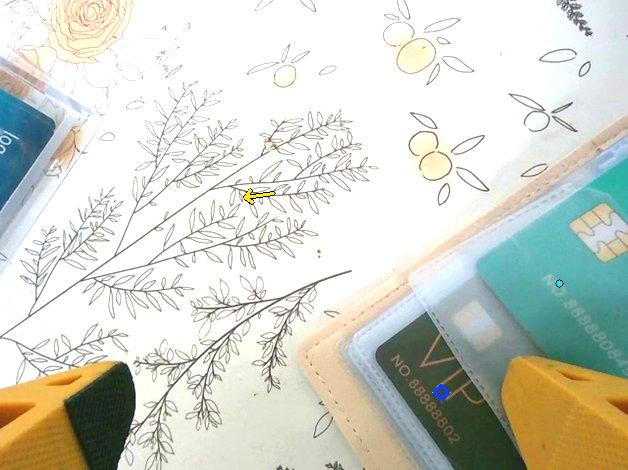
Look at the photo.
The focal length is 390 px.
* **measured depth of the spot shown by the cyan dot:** 9.3 centimeters.
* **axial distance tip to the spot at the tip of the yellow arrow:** 5.1 centimeters.
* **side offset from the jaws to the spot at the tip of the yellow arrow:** Left: 2.4 centimeters.
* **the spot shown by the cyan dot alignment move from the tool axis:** Right: 5.9 centimeters / up: 2.1 centimeters.
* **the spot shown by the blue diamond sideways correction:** Right: 3.3 centimeters.
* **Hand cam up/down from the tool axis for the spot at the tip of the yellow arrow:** Up.
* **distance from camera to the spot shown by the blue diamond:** 10.2 centimeters.
